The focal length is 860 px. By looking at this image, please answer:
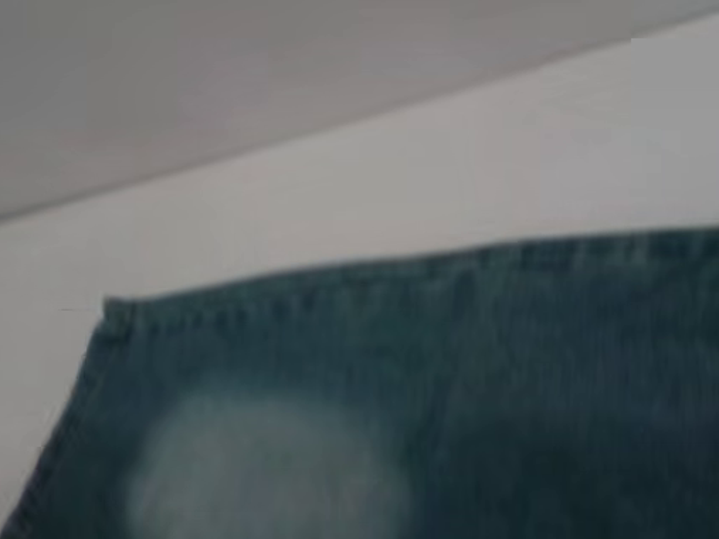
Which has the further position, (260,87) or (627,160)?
(260,87)

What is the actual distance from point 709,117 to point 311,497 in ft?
0.77

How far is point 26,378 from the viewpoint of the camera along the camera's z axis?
1.840 feet

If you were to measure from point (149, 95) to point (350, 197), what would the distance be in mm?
140

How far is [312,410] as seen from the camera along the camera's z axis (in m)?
0.40

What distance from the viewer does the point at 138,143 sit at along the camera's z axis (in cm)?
56.0

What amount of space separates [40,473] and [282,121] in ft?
0.81

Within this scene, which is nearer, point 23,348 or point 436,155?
point 436,155

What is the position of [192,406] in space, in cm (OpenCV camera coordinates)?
(-8.8, 7.2, 45.2)

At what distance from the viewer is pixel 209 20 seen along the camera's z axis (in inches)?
17.22

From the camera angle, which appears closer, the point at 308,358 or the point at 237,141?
the point at 308,358

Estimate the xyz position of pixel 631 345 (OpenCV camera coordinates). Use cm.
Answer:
(10.2, 2.8, 32.1)

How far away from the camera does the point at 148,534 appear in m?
0.42

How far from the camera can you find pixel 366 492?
36.1 cm

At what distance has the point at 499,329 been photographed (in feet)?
1.18

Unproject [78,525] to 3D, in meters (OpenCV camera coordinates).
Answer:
(-0.149, 0.136, 0.457)

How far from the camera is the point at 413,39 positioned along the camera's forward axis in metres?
0.42

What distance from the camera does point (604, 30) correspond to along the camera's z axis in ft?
1.32

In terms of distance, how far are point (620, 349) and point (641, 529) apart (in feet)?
0.22

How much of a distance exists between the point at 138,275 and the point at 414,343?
23.3 centimetres

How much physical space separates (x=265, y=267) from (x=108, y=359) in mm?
119
